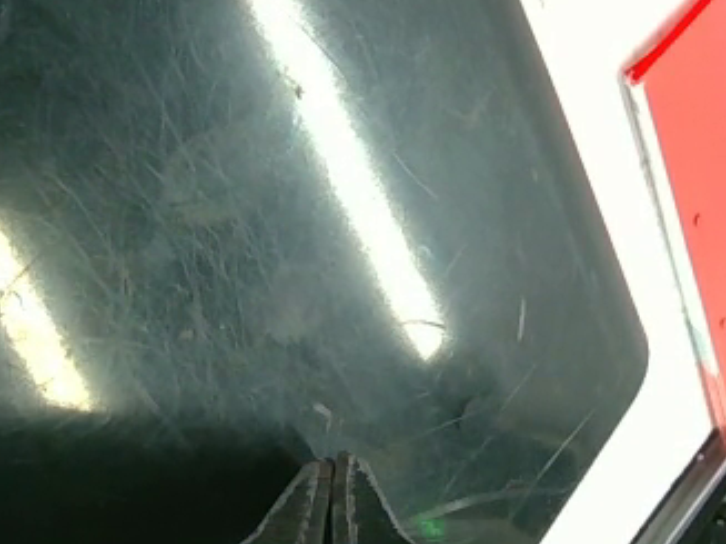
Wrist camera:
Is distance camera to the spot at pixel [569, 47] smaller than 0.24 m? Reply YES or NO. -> NO
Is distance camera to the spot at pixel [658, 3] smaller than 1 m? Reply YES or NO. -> YES
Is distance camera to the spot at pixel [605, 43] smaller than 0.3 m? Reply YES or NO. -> NO
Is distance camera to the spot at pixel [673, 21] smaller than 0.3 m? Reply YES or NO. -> NO
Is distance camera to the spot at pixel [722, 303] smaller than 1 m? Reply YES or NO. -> YES
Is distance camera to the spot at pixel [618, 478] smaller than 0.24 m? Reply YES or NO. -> NO
